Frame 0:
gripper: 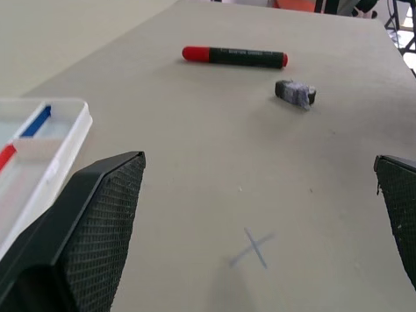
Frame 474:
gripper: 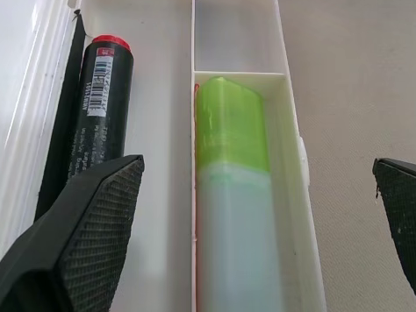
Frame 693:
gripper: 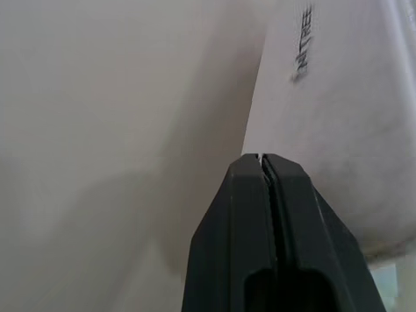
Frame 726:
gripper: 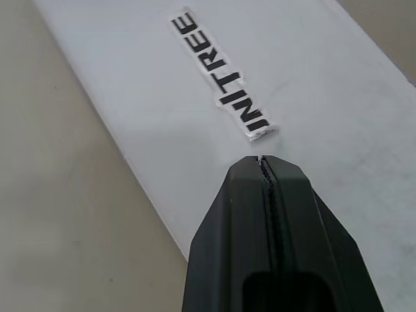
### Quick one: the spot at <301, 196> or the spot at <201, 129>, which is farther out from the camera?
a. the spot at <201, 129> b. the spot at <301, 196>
a

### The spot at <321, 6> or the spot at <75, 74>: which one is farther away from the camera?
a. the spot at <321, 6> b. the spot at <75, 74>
b

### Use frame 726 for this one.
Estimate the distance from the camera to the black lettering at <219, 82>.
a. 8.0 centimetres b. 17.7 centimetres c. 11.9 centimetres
c

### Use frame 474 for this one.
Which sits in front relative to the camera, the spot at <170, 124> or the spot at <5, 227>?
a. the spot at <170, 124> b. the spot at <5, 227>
b

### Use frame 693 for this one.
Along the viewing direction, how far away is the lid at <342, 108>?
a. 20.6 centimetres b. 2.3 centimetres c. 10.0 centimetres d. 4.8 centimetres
c

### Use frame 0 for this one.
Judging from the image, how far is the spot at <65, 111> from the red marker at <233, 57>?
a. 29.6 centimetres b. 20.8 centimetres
b

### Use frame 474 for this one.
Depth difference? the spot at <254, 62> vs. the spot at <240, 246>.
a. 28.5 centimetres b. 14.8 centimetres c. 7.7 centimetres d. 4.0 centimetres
d

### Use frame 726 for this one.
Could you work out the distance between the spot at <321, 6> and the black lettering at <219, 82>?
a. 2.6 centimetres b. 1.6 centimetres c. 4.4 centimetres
c

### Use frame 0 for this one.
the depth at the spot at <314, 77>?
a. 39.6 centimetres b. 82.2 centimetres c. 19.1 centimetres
a

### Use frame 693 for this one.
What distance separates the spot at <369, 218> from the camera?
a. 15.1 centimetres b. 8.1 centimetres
b

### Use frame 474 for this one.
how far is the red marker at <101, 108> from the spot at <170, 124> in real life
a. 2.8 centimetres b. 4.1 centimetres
a

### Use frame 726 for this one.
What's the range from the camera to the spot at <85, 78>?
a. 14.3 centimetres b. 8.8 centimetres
a

